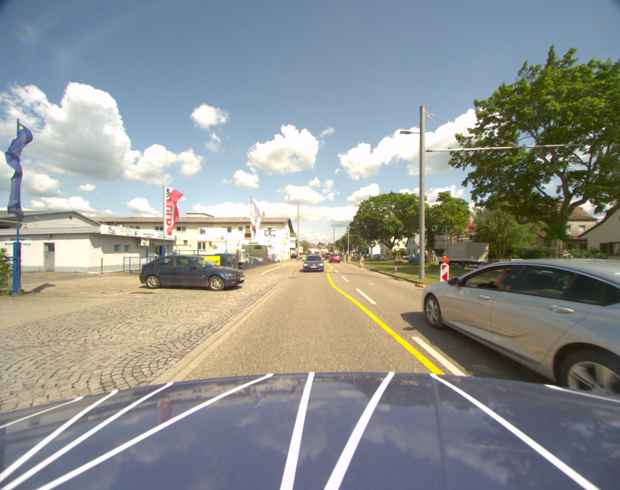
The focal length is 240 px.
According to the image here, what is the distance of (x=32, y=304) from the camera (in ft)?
24.5

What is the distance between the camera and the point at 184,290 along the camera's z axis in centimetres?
997

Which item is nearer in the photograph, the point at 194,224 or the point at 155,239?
the point at 155,239

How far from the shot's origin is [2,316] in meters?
6.12

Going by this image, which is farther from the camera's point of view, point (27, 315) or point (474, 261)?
point (474, 261)

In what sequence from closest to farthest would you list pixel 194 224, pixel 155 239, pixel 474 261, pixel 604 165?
pixel 604 165
pixel 155 239
pixel 474 261
pixel 194 224

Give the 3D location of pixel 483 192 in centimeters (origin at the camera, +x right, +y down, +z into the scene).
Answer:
(1484, -445, 2023)

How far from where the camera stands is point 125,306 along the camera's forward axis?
7.10 meters

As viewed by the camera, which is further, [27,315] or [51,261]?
[51,261]

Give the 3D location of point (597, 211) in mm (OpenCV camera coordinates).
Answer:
(21838, -2541, 17777)

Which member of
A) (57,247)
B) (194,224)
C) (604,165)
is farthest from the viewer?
(194,224)

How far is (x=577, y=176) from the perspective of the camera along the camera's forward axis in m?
17.9

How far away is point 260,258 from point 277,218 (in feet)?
76.6

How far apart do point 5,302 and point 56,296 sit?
1318 millimetres

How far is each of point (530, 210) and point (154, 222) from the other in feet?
172

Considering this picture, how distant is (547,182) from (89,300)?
28565 millimetres

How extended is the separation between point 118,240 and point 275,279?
1352 cm

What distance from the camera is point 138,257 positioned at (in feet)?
67.6

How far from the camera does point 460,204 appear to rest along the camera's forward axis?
29.4 meters

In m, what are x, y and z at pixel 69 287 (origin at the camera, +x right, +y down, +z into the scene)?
(-11.48, 2.05, 11.30)

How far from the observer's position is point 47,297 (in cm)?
870

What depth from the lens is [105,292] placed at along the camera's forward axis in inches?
383

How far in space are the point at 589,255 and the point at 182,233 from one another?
180 ft
